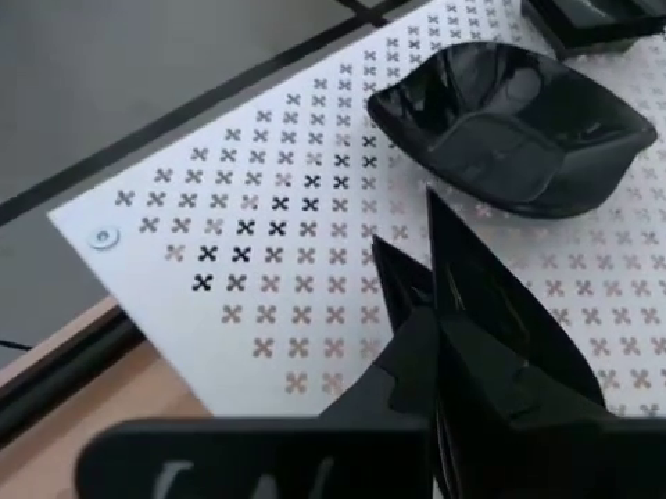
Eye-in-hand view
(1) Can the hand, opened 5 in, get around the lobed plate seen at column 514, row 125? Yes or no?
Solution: yes
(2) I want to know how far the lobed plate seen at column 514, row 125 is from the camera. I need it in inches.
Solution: 6.5 in
